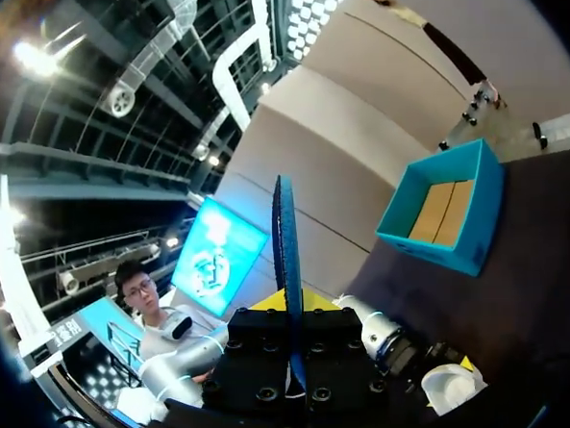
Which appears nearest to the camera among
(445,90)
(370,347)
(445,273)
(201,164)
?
(370,347)

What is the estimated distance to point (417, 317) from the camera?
40.3 cm

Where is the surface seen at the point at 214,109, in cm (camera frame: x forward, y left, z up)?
(708.6, 289.1, 422.6)

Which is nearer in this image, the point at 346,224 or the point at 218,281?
the point at 218,281

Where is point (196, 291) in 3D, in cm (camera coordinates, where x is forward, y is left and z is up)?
(177.6, 88.7, -76.9)

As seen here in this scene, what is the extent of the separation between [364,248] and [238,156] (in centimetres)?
156.0

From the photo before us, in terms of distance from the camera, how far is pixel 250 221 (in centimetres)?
167.9

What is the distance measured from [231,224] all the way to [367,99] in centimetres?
181.6

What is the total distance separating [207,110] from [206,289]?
786.5cm

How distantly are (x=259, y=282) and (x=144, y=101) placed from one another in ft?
20.96

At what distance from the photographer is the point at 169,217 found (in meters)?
8.28

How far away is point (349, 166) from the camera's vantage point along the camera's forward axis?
1.61 meters

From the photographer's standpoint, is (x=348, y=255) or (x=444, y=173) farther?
(x=348, y=255)

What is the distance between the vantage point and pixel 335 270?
2013mm

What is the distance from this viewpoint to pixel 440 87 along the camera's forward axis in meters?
1.32

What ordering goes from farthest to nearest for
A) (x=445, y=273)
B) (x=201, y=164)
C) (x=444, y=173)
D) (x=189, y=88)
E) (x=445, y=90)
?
(x=201, y=164) → (x=189, y=88) → (x=445, y=90) → (x=444, y=173) → (x=445, y=273)

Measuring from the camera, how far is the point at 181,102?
5.57 metres

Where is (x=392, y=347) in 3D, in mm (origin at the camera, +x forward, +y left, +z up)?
(296, -210, -268)

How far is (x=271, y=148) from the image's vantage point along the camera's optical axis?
5.625ft

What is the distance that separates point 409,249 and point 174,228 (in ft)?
31.57

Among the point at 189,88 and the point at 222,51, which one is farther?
the point at 189,88

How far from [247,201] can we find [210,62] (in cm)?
594.9

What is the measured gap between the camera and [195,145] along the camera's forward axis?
7.21m
